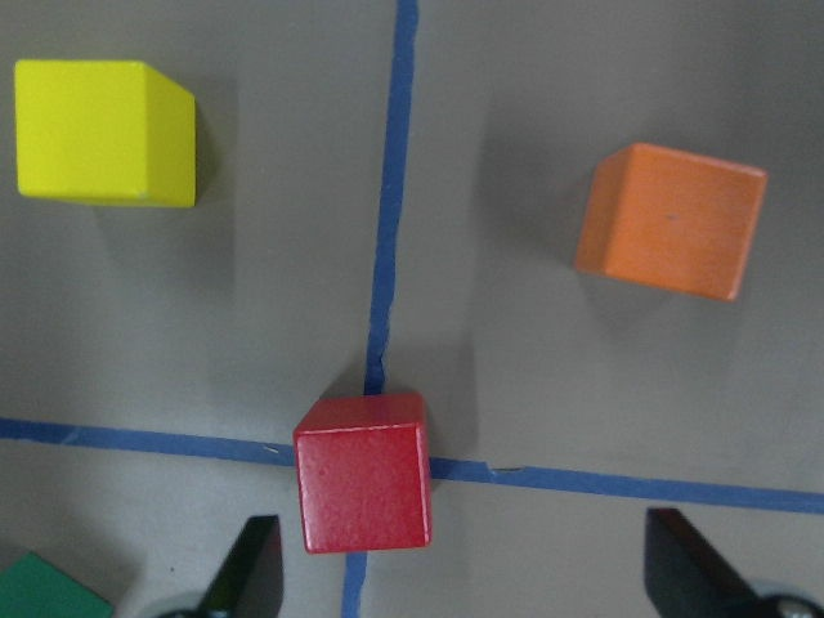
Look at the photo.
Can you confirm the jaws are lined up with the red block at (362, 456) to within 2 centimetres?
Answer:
No
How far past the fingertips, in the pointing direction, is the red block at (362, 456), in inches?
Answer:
Approx. 2.5 inches
